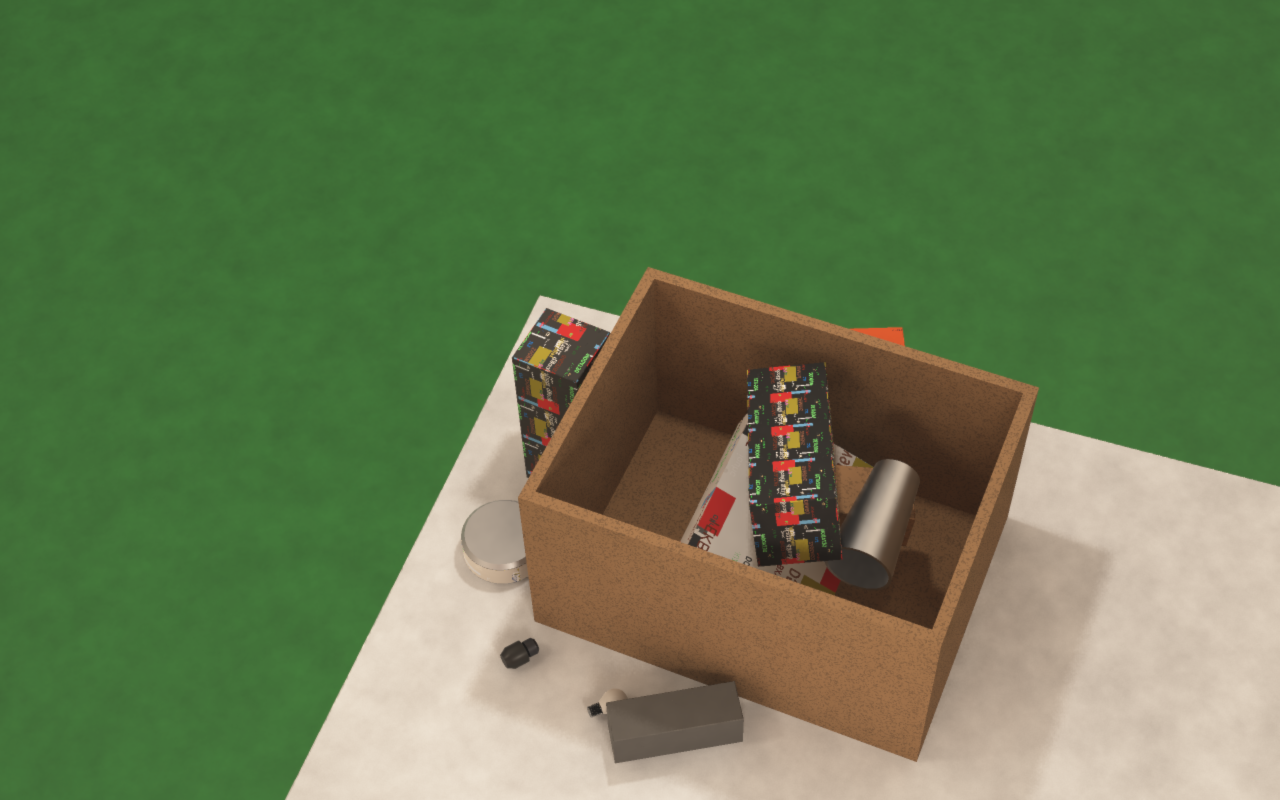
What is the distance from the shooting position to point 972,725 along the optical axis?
5.823 ft

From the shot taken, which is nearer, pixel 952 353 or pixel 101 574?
pixel 101 574

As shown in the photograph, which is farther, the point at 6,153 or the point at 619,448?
the point at 6,153

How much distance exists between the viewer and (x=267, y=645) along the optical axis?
111.25 inches

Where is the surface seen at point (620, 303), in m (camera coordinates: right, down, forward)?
(-0.034, -0.168, 3.224)

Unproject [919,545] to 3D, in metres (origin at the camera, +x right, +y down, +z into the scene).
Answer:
(0.286, 0.149, 1.896)

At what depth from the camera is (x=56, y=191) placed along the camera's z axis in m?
3.419

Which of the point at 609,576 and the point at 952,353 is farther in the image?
the point at 952,353

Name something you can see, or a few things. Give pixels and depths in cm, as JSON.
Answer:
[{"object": "box", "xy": [792, 466], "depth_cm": 167.6}, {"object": "plug", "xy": [519, 653], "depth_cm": 180.9}]

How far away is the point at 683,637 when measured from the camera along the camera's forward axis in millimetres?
1754

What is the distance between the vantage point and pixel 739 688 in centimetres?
178.6

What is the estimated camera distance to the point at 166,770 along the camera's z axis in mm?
2703

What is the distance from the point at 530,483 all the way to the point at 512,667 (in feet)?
0.733

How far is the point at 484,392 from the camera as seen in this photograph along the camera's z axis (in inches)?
122.51

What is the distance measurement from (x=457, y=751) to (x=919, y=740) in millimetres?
437

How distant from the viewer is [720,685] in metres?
1.755

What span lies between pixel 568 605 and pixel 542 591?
29 mm

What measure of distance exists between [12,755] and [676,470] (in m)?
1.306
